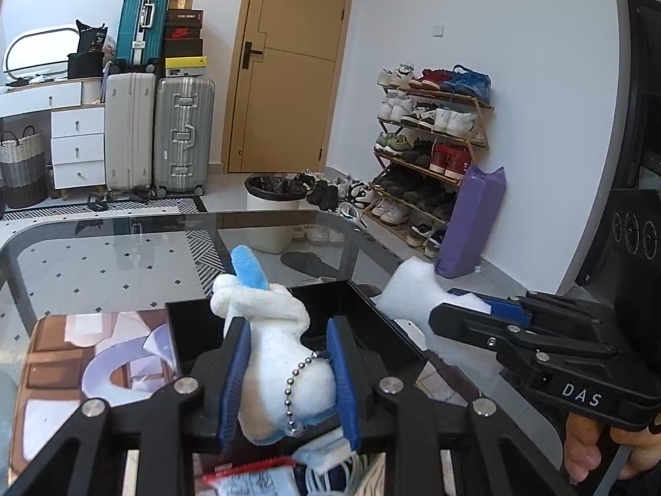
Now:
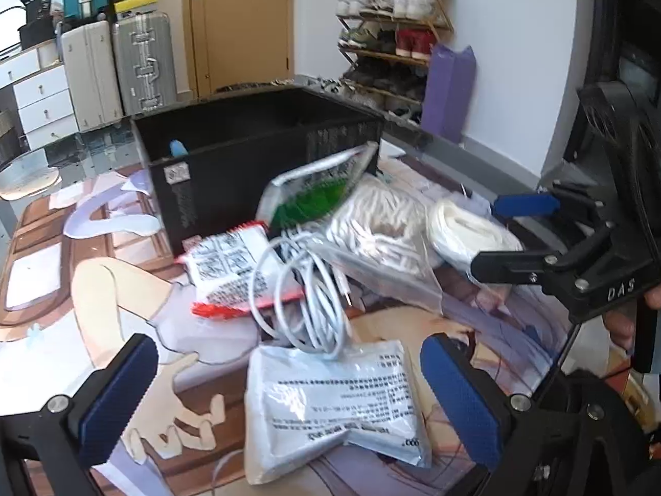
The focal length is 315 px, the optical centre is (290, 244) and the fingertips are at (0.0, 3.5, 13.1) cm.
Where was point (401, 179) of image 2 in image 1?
[424, 387]
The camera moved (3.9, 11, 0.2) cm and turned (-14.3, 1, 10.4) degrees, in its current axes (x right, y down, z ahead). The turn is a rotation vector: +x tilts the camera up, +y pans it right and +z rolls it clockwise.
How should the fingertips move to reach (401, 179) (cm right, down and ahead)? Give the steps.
Match in image 1: (424, 387)
Lens distortion: too large to triangulate
Estimated depth ≈ 29.7 cm
Right of the camera ≈ 11.1 cm
Down from the camera ≈ -6.5 cm
Offset = (right, down, depth) − fingertips = (11.1, -6.5, 29.7) − (0.0, 3.5, 13.1) = (11.1, -10.0, 16.6) cm
Is that point where the fingertips would close? no
